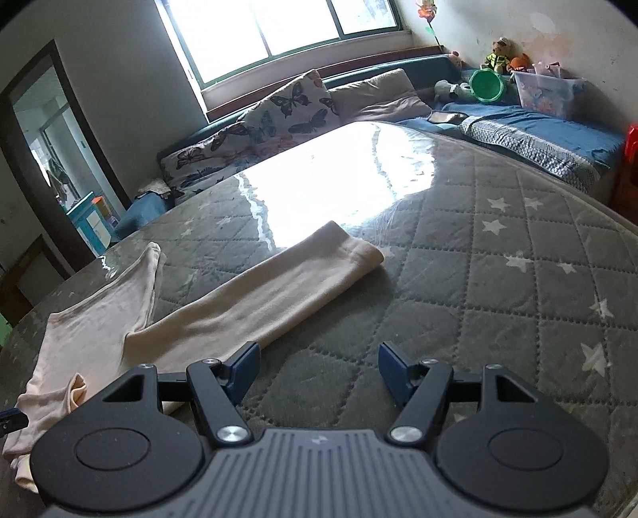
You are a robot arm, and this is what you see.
Query: What is the distance between the camera and the point at (282,24), in centimeters?
Result: approx. 198 cm
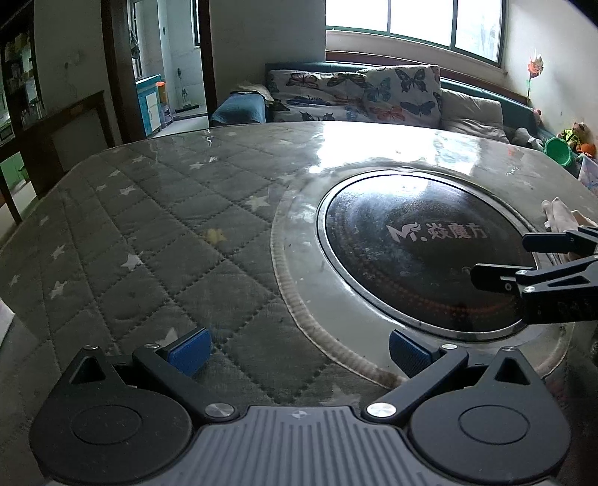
Query: What is the distance between the camera and the point at (151,100), in centimeters?
Result: approx. 239 cm
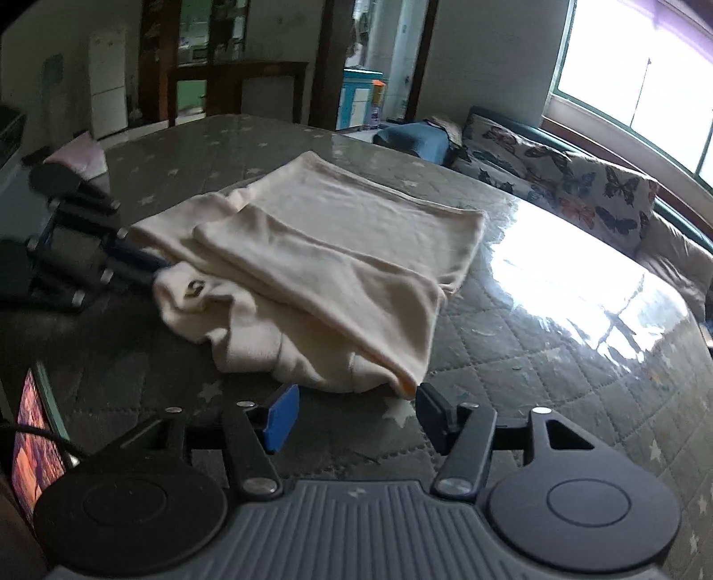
Query: What is the distance between the camera and the point at (447,120), in centimeters?
Result: approx. 168 cm
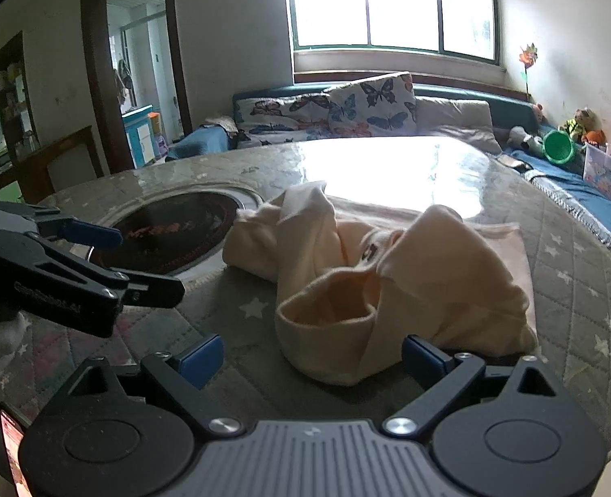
Query: What is the distance between the camera and the point at (175,121), in centimeters?
Result: approx. 412 cm
